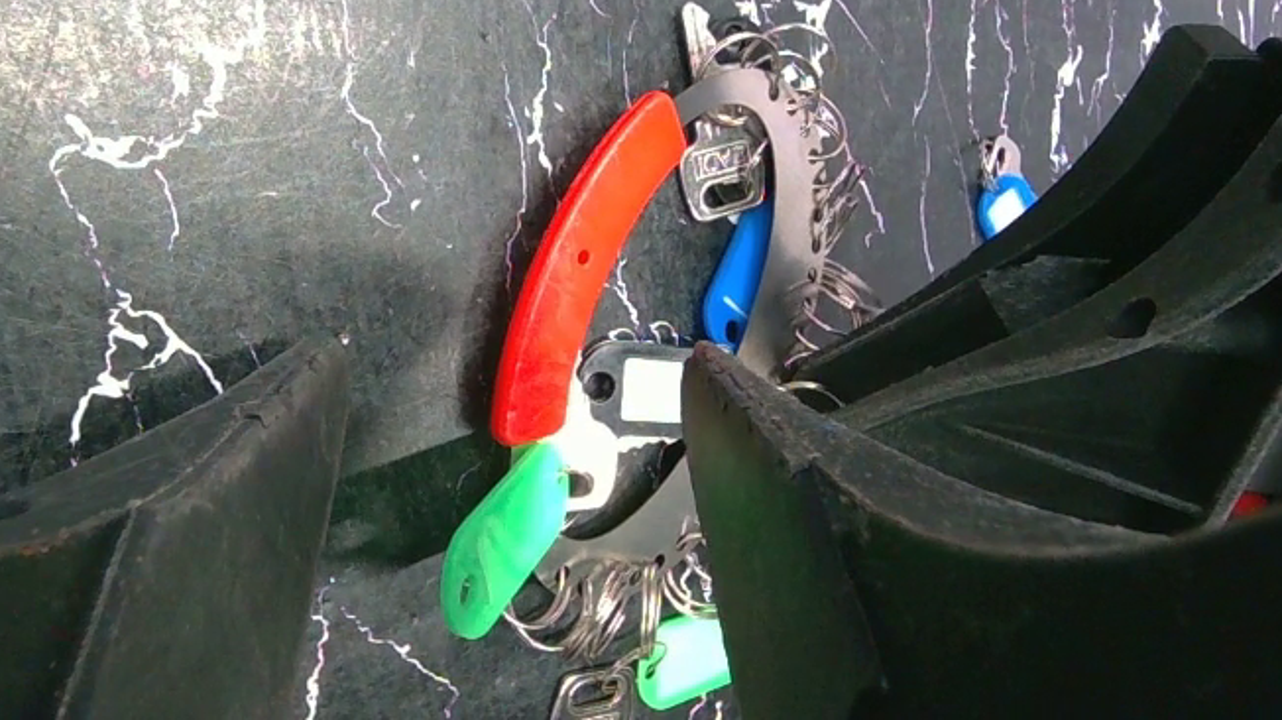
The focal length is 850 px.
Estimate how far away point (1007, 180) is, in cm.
29.2
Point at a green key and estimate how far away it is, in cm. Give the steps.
Location: (506, 534)
Endpoints: (444, 620), (561, 459)
Size in the image = √((561 − 444)² + (620 − 459)²) = 199 px
Actual size ≈ 3.8 cm
Depth = focal length × actual size / size in the image = 850 × 3.8 / 199 = 16.2 cm
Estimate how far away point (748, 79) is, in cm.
20.9
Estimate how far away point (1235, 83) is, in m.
0.167
